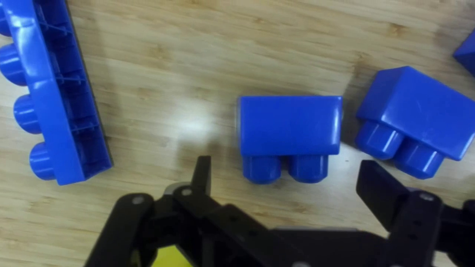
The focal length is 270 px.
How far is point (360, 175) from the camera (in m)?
0.160
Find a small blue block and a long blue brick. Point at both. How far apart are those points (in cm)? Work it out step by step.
Small blue block: pixel (290, 127), depth ≈ 16.2 cm
Long blue brick: pixel (52, 92), depth ≈ 16.2 cm
Offset in the image plane ≈ 14.3 cm
Depth offset = 16.2 − 16.2 = 0.0 cm
Total distance = √(offset in the image plane² + depth offset²) = √(14.3² + 0.0²) = 14.3 cm
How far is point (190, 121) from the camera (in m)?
0.198
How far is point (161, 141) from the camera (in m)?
0.200
